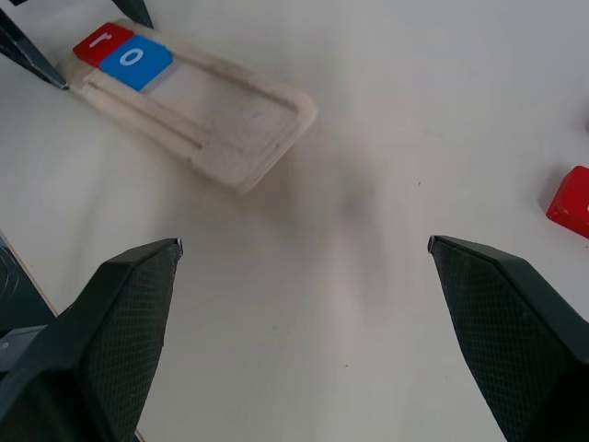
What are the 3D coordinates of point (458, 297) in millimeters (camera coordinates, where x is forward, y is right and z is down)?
(88, 41, 19)

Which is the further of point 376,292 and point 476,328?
point 376,292

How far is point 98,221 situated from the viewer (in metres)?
0.191

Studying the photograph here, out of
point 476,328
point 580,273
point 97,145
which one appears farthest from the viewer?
point 97,145

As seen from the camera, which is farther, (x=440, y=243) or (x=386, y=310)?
(x=386, y=310)

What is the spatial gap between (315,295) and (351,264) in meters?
0.021

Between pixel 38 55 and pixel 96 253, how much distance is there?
0.393ft

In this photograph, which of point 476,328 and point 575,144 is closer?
point 476,328

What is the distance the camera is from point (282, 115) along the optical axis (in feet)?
0.635

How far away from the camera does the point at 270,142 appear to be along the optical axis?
18.8 cm

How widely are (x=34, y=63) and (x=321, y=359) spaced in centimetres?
21.9

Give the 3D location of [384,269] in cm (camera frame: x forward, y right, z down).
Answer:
(16.2, 4.2, 2.2)

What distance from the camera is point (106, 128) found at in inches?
8.35

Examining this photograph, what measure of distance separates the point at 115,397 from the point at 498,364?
0.237ft

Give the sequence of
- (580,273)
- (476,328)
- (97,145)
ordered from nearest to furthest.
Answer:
(476,328), (580,273), (97,145)

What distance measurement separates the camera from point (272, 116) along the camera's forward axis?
194mm

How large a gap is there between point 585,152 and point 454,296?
14.9 centimetres

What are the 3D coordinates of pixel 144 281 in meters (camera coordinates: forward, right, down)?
(0.077, -0.031, 0.013)

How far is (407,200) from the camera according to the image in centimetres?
17.7

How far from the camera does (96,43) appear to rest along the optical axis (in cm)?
23.0

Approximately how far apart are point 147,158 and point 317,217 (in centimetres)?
10.0

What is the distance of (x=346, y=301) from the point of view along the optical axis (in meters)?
0.158

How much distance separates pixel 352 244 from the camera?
0.169m
